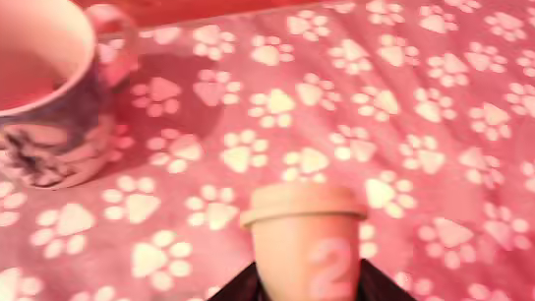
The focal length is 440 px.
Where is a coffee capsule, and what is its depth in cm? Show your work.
Location: (304, 266)
Opposite edges: (257, 271), (359, 271)
Size in pixels = 359 - 257 = 102 px
True size ~ 2.6 cm
Distance = focal length * true size / size in pixels = 440 * 2.6 / 102 = 11.2 cm
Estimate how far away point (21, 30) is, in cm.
24.3
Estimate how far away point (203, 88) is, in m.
0.309
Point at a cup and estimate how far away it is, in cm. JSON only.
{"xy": [34, 85], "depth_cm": 27.4}
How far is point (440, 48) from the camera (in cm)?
35.3
